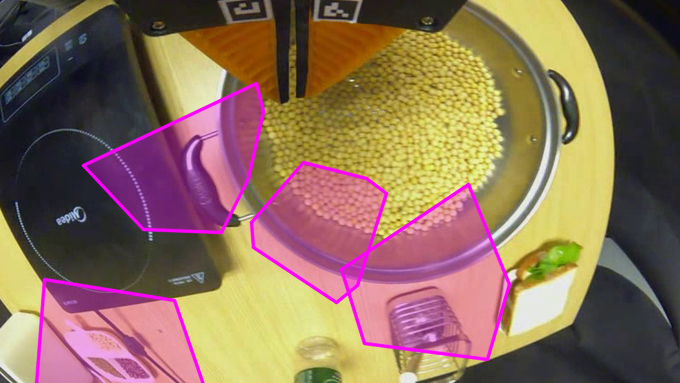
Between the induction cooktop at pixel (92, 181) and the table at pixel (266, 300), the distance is 25.1 centimetres.
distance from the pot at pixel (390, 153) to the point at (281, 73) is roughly 16.7 centimetres
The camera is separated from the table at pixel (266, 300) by 32.6 centimetres.
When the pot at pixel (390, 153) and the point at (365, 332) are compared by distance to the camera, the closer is the pot at pixel (390, 153).
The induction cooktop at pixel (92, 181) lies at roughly 19.4 centimetres from the camera.
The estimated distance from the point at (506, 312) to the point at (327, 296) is 27.9 centimetres.
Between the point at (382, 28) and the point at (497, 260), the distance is 36.5 centimetres.
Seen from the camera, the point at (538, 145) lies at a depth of 22.2 centimetres.
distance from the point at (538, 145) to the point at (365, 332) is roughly 34.0 centimetres
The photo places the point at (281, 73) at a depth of 11.4 centimetres.
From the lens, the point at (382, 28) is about 8.5 centimetres away.
